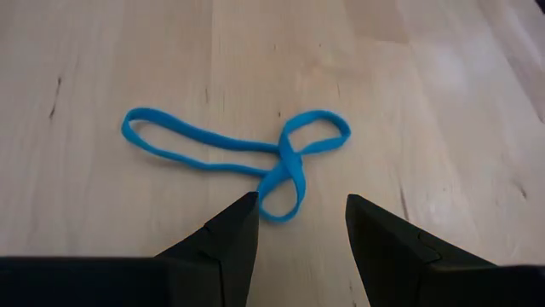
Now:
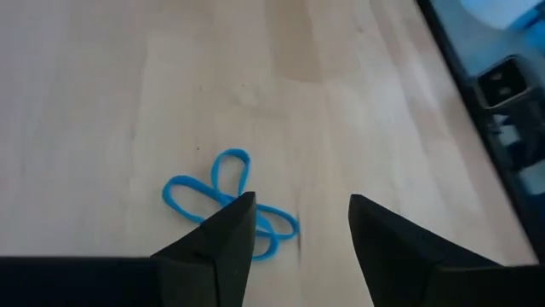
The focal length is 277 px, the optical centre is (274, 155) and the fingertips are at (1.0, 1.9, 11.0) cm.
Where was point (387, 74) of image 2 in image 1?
[480, 30]
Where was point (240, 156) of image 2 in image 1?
[330, 119]
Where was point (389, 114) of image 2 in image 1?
[490, 76]
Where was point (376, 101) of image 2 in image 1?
[472, 60]
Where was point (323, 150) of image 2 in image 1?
[420, 115]
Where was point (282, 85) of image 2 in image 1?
[363, 45]
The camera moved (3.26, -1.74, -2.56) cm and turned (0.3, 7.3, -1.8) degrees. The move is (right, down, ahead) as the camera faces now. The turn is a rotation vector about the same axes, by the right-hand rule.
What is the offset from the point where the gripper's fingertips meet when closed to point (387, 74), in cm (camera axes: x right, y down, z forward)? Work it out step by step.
Match in image 1: (480, 30)
Lens distortion: small
Corrected for the turn = (480, 30) rotated by (-0.3, -7.3, 1.8) degrees = (433, 47)
Disparity in x = 433 − 387 = 46 px
Pixels from centre = 433 − 274 = 159 px
Depth = (focal length × move right − pixels from centre × move ahead) / disparity = (277 × 3.26 − 159 × (-2.56)) / 46 = (903.02 − (-407.04)) / 46 = 1310.06 / 46 = 28.5 cm
Right of the camera ≈ 11.8 cm
Down from the camera ≈ -8.4 cm
Offset = (right, down, depth) − fingertips = (11.8, -8.4, 28.5) − (1.0, 1.9, 11.0) = (10.8, -10.3, 17.5) cm
Is that point where the fingertips would close? no
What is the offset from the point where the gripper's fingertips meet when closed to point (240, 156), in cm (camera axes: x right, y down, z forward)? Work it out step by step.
Match in image 1: (330, 119)
Lens distortion: small
Corrected for the turn = (330, 119) rotated by (-0.3, -7.3, 1.8) degrees = (295, 122)
Disparity in x = 295 − 240 = 55 px
Pixels from centre = 295 − 274 = 21 px
Depth = (focal length × move right − pixels from centre × move ahead) / disparity = (277 × 3.26 − 21 × (-2.56)) / 55 = (903.02 − (-53.76)) / 55 = 956.78 / 55 = 17.4 cm
Right of the camera = (x − centre x) × depth / focal length = (240 − 274) × 17.4 / 277 = -2.1 cm
Down from the camera = (y − centre y) × depth / focal length = (156 − 155) × 17.4 / 277 = 0.1 cm
Offset = (right, down, depth) − fingertips = (-2.1, 0.1, 17.4) − (1.0, 1.9, 11.0) = (-3.1, -1.8, 6.4) cm
Is that point where the fingertips would close? no
